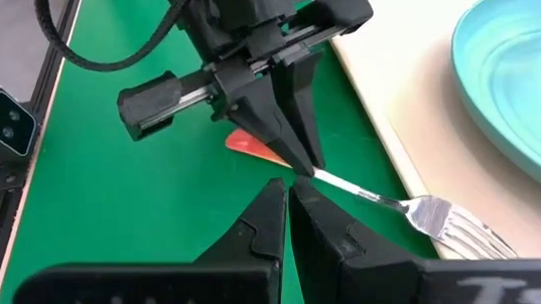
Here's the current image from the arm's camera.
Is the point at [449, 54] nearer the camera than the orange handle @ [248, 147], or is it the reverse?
orange handle @ [248, 147]
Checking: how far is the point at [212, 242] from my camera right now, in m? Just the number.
0.214
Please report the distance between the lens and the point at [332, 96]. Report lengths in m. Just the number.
0.278
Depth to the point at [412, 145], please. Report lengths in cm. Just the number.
24.0
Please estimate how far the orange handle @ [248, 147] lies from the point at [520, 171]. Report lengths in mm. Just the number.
184
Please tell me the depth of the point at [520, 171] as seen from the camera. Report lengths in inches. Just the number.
8.7
